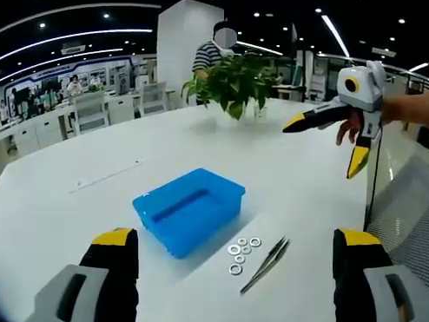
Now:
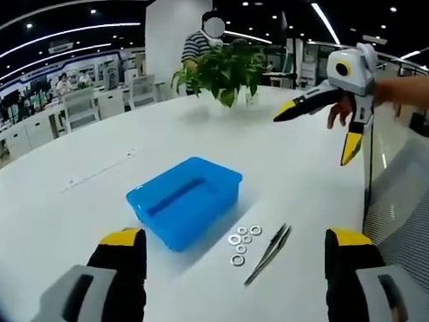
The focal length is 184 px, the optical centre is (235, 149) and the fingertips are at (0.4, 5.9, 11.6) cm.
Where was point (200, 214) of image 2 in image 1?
[202, 224]
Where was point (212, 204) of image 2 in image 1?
[215, 214]
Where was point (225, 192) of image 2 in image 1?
[228, 203]
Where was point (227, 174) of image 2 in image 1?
[231, 186]
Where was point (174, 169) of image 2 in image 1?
[181, 179]
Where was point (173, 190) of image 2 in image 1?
[178, 199]
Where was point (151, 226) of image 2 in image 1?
[155, 233]
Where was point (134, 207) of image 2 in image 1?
[139, 214]
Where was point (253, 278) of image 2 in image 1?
[249, 286]
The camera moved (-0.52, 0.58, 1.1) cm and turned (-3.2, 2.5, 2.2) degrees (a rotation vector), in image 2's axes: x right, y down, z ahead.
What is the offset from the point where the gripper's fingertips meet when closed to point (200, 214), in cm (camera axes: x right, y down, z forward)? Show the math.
Same point in image 1: (202, 224)
Lens distortion: small
With the camera's turn undone = (202, 224) rotated by (3.2, -2.5, -2.2) degrees = (197, 214)
Disparity in x = 197 - 200 = -3 px, too small to triangulate
Estimated depth ≈ 23.8 cm
Right of the camera ≈ -4.8 cm
Down from the camera ≈ 9.0 cm
From the fingertips = (right, down, depth) - fingertips = (-4.8, 9.0, 23.8) - (0.4, 5.9, 11.6) = (-5.2, 3.1, 12.2) cm
Would the fingertips close on that exact spot? no
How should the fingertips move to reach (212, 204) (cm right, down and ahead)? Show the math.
Same point in image 1: (215, 214)
Lens distortion: small
With the camera's turn undone = (215, 214) rotated by (3.2, -2.5, -2.2) degrees = (210, 204)
Disparity in x = 210 - 212 = -2 px, too small to triangulate
Estimated depth ≈ 25.7 cm
Right of the camera ≈ -3.3 cm
Down from the camera ≈ 8.0 cm
From the fingertips = (right, down, depth) - fingertips = (-3.3, 8.0, 25.7) - (0.4, 5.9, 11.6) = (-3.7, 2.1, 14.1) cm
Would the fingertips close on that exact spot? no
